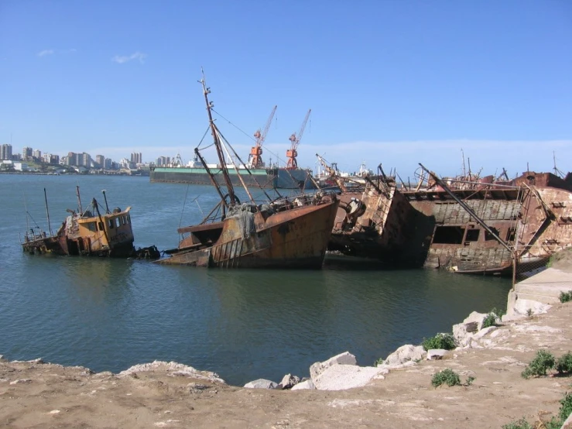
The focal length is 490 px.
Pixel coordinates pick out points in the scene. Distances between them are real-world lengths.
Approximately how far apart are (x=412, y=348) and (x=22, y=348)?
35.3 ft

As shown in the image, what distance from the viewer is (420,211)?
1101 inches

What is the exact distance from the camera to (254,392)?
330 inches

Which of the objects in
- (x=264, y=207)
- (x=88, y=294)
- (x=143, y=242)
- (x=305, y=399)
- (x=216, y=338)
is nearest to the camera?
(x=305, y=399)

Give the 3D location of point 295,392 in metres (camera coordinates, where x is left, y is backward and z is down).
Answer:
(-0.16, -8.47, 3.08)

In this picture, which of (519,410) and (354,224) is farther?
(354,224)

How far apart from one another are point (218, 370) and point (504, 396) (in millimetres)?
7342

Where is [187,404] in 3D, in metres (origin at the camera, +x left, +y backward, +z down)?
(1.52, -7.59, 2.94)

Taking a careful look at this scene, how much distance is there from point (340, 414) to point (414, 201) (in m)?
22.9

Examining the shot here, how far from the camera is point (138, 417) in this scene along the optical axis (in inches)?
275

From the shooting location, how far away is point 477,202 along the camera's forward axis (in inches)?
1037

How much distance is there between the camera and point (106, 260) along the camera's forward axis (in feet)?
90.6

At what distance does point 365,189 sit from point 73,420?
2287cm

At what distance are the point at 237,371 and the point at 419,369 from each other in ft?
16.6

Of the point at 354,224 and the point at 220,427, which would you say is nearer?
the point at 220,427

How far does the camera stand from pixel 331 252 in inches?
1226

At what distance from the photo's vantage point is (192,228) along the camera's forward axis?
26.2 metres

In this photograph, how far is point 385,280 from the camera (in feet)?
77.7

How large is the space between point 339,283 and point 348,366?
13.3 metres

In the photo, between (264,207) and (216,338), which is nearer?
(216,338)

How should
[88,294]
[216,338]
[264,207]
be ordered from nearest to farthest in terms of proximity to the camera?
1. [216,338]
2. [88,294]
3. [264,207]

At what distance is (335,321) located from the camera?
1714 cm

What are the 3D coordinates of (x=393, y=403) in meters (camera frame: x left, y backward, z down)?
(-1.61, -7.33, 2.83)
